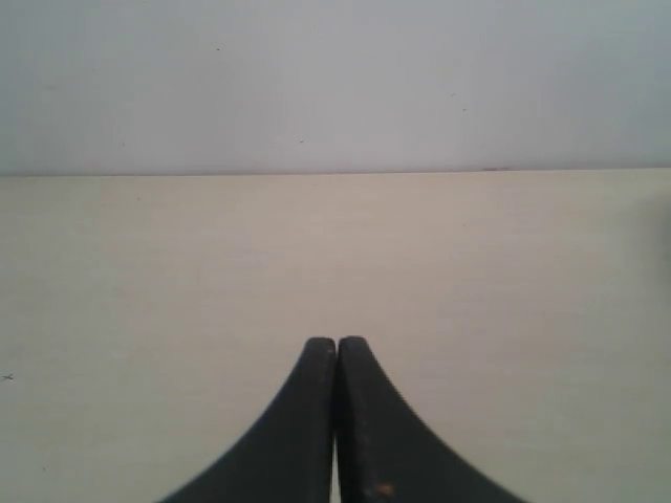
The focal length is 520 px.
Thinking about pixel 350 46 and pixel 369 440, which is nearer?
pixel 369 440

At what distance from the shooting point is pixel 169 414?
0.364 metres

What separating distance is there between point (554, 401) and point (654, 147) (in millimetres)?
442

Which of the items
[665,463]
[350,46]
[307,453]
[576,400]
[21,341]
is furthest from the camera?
[350,46]

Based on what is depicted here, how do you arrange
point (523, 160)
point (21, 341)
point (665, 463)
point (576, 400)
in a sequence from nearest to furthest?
point (665, 463)
point (576, 400)
point (21, 341)
point (523, 160)

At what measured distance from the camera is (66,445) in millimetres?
346

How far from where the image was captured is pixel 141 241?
1.887ft

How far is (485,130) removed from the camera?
0.656 meters

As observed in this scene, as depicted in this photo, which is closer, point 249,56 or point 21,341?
point 21,341

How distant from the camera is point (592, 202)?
0.597 m

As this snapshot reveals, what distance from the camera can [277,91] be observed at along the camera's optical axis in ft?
2.154

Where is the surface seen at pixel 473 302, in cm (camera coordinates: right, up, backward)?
(12.2, -6.2, -45.2)

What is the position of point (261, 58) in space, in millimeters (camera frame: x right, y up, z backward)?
(-89, 212, -635)

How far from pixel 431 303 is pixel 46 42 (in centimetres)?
57.4

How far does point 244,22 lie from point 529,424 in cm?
51.9

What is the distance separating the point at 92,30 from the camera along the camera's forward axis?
64.1 centimetres

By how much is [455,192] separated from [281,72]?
261 millimetres

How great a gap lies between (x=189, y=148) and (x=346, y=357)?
661 millimetres

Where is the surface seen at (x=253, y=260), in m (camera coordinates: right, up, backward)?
(-0.083, -0.030, -0.529)

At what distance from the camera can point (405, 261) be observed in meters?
0.512

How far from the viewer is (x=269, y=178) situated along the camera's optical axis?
2.315 ft

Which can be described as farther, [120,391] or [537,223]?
[537,223]

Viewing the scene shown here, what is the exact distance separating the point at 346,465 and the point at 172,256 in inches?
19.10
